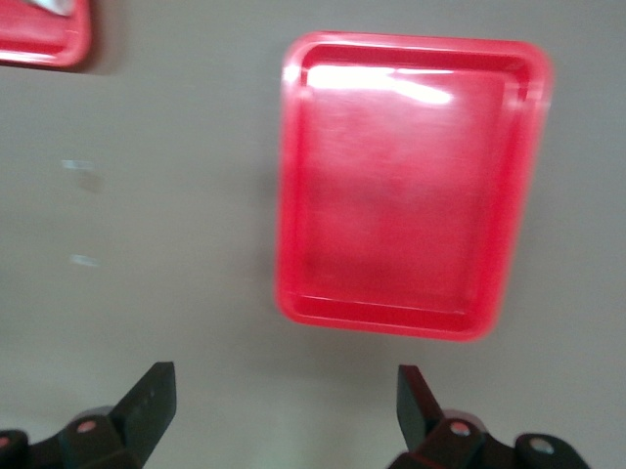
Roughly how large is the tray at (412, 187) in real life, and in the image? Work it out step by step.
Real size ≈ 33.2 cm
Edges: (402, 334), (419, 37)
Apparent size = √((419 - 402)² + (334 - 37)²) = 297 px
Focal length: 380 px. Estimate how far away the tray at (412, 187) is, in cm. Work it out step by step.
Distance from the camera = focal length × real size / apparent size = 380 × 33.2 / 297 = 42.5 cm
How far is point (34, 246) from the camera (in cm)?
52.1
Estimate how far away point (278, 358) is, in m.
0.530
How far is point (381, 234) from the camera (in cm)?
46.3
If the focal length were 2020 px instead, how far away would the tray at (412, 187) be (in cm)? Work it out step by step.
Distance from the camera = focal length × real size / apparent size = 2020 × 33.2 / 297 = 225.8 cm
